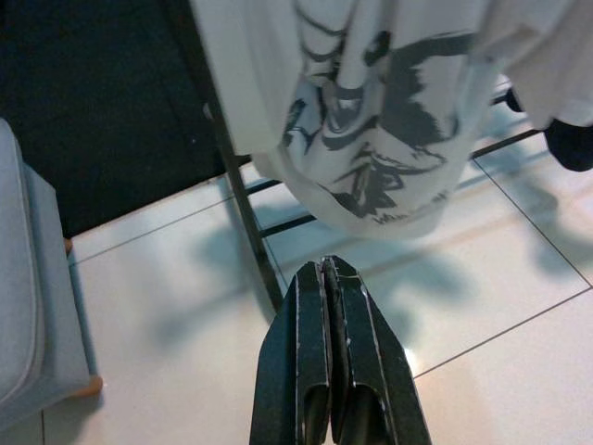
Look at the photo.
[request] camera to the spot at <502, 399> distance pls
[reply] About 0.698 m.
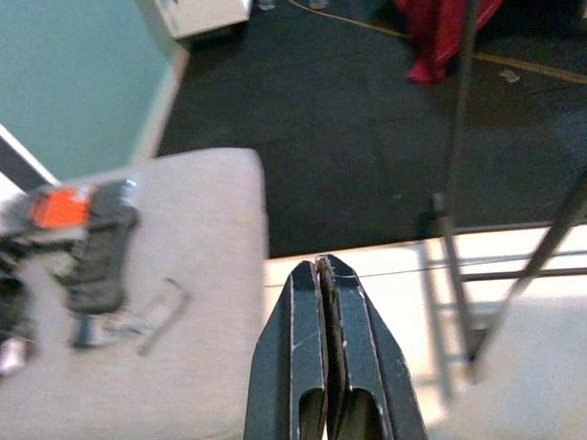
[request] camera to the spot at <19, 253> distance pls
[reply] About 0.727 m.
